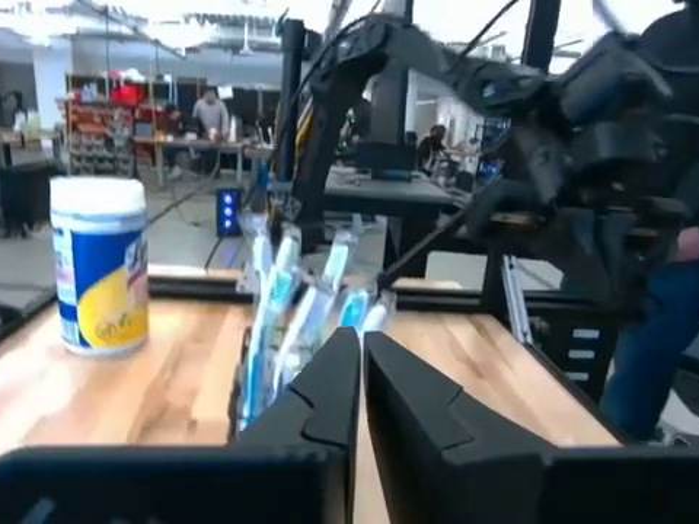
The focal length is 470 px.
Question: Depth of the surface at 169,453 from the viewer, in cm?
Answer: Approximately 3.4 cm.

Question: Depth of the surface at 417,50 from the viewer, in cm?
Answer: Approximately 55.2 cm.

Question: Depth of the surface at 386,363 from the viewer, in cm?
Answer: Approximately 8.8 cm.

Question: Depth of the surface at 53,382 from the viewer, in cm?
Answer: Approximately 54.3 cm.

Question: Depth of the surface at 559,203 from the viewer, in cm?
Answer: Approximately 42.7 cm.

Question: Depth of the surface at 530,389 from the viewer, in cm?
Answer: Approximately 65.7 cm.

